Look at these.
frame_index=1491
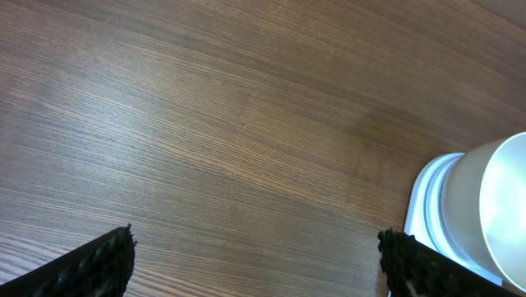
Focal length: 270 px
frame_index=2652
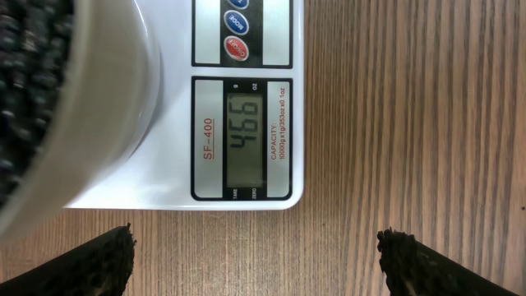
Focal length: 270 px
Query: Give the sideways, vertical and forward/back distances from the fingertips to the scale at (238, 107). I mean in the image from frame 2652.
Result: The gripper-frame move from the fingertips to the scale at (238, 107) is 13 mm left, 28 mm up and 72 mm forward.
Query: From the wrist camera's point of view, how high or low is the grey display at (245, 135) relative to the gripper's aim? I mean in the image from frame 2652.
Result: In the gripper frame, the vertical correction needed to align with the grey display at (245, 135) is 14 mm up.
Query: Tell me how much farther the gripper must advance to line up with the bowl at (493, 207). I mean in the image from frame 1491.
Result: The axial distance from the jaws to the bowl at (493, 207) is 205 mm.
